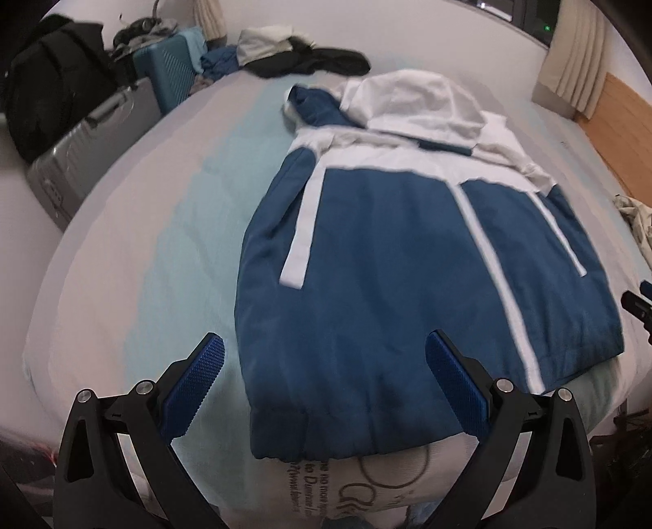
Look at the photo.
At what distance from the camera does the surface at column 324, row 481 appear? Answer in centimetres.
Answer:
About 13cm.
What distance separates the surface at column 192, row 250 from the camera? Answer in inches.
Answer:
About 9in.
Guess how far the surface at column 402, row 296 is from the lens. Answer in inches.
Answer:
About 8in.
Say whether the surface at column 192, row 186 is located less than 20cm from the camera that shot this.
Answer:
No.
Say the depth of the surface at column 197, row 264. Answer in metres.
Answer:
About 0.23m.
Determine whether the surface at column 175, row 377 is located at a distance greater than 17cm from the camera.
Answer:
No.
